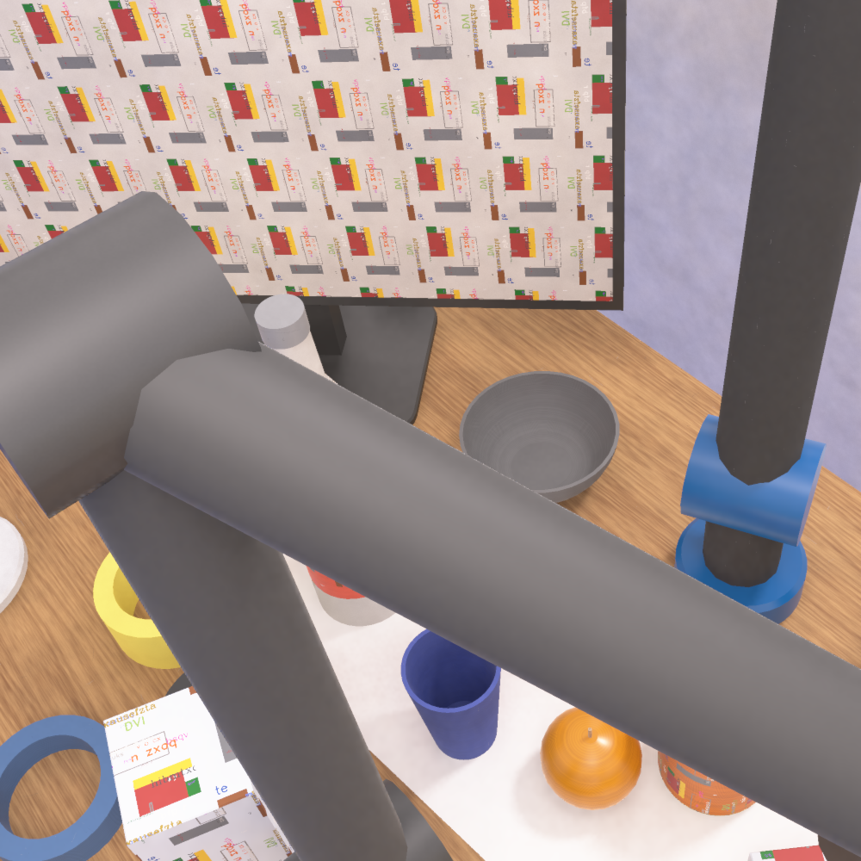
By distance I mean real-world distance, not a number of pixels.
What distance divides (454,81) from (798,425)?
0.339 metres

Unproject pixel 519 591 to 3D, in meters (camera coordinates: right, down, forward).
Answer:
(0.024, 0.044, 0.306)

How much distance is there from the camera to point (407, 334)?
1.054 meters

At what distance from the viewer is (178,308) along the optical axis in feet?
0.970

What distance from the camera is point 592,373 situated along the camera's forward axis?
1.007m

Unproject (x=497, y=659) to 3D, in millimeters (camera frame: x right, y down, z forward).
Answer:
(19, 66, 321)

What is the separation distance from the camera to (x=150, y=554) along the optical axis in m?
0.345

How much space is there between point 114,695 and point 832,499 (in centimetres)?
58.2

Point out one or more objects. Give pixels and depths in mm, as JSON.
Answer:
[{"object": "bowl", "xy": [542, 431], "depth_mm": 961}, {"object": "monitor", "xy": [336, 154], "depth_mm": 856}]

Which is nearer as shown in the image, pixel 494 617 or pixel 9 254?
pixel 494 617

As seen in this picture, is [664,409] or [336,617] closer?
[336,617]

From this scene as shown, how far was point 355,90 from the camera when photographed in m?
0.809

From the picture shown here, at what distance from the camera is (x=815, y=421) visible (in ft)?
4.468

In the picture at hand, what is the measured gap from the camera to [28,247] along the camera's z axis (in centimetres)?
98.7

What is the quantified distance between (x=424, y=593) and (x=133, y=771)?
0.363m

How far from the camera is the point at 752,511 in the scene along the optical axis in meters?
0.725

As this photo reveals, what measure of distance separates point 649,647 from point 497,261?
63.6 centimetres

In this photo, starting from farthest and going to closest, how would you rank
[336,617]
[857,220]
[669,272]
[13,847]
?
[669,272]
[857,220]
[336,617]
[13,847]
